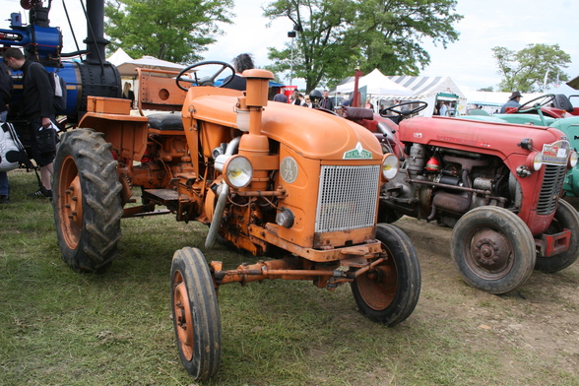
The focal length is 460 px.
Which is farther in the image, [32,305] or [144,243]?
[144,243]

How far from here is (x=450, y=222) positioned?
4.65 m

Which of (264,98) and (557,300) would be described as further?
(557,300)

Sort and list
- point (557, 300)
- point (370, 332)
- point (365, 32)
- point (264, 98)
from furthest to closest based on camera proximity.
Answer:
point (365, 32) > point (557, 300) > point (370, 332) > point (264, 98)

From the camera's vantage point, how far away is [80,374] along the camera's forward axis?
91.4 inches

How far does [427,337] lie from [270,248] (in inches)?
46.7

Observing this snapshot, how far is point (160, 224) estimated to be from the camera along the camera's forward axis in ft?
16.8

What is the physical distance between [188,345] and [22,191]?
4835 mm

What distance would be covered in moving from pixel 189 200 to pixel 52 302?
115cm

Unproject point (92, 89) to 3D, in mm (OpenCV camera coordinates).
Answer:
(-2702, -1421, 6219)

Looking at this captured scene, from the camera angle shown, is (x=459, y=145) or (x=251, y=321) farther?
(x=459, y=145)

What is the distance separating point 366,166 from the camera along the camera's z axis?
2642 mm

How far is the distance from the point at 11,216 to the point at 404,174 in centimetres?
428

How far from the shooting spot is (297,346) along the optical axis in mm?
2766

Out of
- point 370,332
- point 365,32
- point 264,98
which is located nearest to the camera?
point 264,98

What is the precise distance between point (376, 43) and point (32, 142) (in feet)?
80.0

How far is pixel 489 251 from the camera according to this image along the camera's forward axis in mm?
3822

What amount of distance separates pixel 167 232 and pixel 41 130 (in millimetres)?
2055

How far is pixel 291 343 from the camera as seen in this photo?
2.79 meters

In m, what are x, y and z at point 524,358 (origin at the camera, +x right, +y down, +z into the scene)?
(1.45, 1.03, 2.86)

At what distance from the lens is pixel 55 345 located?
255 centimetres

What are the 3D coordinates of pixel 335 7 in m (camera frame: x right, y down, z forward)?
(2.75, -11.15, 27.53)

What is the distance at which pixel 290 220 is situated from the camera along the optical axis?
8.31 ft
